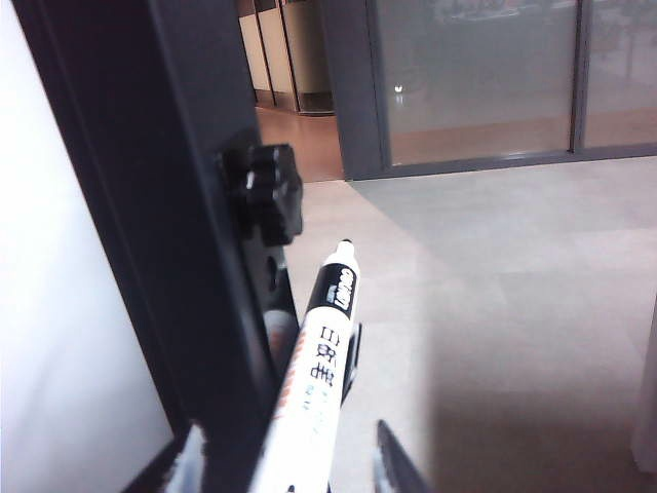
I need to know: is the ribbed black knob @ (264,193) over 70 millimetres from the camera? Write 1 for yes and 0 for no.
1

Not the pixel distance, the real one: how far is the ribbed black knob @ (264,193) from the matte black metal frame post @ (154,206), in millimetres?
~23 millimetres

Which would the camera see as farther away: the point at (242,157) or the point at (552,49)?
The point at (552,49)

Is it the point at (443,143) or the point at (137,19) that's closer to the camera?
The point at (137,19)

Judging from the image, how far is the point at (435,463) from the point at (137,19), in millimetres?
~1171 millimetres

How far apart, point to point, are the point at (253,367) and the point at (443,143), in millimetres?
~2784 millimetres

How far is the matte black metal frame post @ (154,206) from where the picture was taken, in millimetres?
~96 millimetres

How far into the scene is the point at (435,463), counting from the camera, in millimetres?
~1083 millimetres

